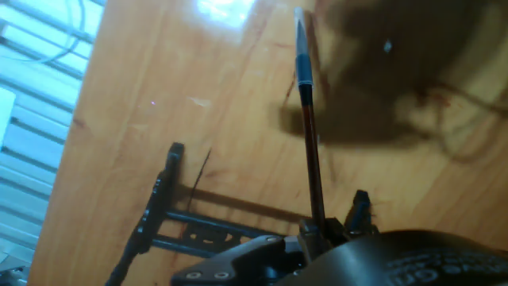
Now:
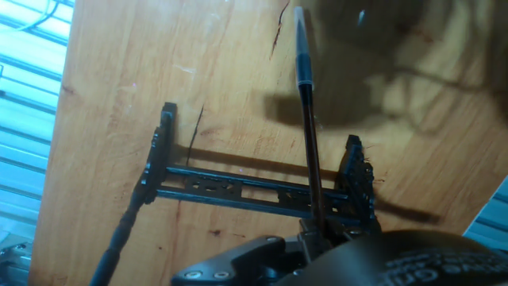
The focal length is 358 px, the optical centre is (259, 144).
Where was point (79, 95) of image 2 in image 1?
[90, 129]
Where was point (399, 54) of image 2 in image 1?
[414, 115]
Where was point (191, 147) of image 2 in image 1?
[195, 188]
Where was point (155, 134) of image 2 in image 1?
[158, 179]
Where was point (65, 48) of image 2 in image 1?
[80, 82]
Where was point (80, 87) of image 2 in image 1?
[91, 121]
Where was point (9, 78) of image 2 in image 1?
[23, 106]
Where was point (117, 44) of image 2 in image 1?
[131, 83]
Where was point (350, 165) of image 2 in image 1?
[356, 222]
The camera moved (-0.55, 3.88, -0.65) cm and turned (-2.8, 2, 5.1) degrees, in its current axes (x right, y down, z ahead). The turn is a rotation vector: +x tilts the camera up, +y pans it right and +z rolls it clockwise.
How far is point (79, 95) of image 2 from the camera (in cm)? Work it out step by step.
Match in image 1: (90, 129)
Lens distortion: small
With the camera's turn undone = (90, 129) rotated by (2.8, -2, -5.1) degrees = (73, 127)
Shift in y = 127 - 95 = 32 px
Pixels from centre = 127 - 144 = -17 px
Depth = (focal length * move down - pixels from centre * move ahead) / shift = (358 * 3.88 - (-17) * (-0.65)) / 32 = (1389.04 - 11.05) / 32 = 1377.99 / 32 = 43.1 cm
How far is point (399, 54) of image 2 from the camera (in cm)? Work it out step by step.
Match in image 1: (414, 115)
Lens distortion: small
With the camera's turn undone = (414, 115) rotated by (2.8, -2, -5.1) degrees = (396, 85)
Shift in y = 85 - 54 = 31 px
Pixels from centre = 85 - 144 = -59 px
Depth = (focal length * move down - pixels from centre * move ahead) / shift = (358 * 3.88 - (-59) * (-0.65)) / 31 = (1389.04 - 38.35) / 31 = 1350.69 / 31 = 43.6 cm
